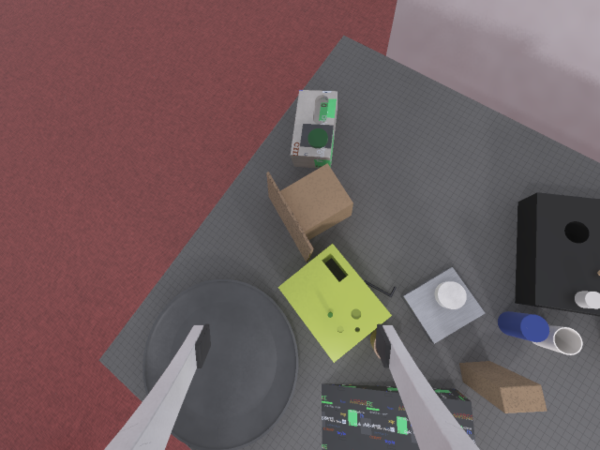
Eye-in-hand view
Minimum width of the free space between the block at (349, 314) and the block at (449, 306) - 36 millimeters
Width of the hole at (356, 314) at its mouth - 15 millimeters
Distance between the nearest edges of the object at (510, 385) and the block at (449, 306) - 47 millimeters
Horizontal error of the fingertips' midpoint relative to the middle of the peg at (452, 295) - 194 millimeters
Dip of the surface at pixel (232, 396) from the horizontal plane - 0 deg
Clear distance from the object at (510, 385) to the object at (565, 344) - 69 millimeters
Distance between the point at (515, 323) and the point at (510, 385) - 108 millimeters
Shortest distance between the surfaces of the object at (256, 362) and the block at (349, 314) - 25 millimeters
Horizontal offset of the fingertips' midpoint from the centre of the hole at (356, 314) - 49 millimeters
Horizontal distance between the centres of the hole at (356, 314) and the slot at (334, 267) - 74 millimeters
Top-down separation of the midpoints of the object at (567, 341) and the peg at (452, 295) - 149 millimeters
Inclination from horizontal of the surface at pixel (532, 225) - 89 deg
